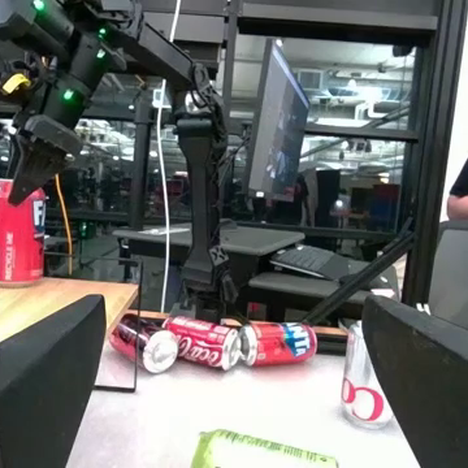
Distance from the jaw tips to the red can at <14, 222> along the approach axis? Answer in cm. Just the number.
35.9
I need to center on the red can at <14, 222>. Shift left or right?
left
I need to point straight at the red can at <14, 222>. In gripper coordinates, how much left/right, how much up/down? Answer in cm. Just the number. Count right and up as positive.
-21.5, -9.1
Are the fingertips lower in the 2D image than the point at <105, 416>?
no
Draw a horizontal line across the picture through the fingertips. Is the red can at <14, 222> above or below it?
above
